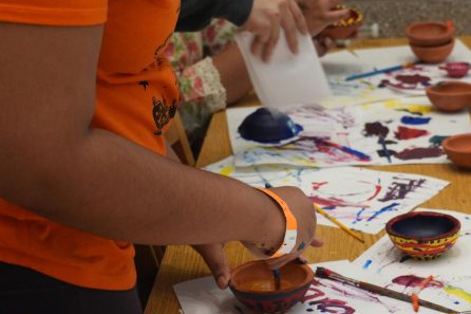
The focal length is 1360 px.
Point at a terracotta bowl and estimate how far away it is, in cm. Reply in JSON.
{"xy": [264, 290], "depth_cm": 152.3}
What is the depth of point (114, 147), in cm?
125.9
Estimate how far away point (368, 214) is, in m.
1.729
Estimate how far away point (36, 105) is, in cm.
119.1
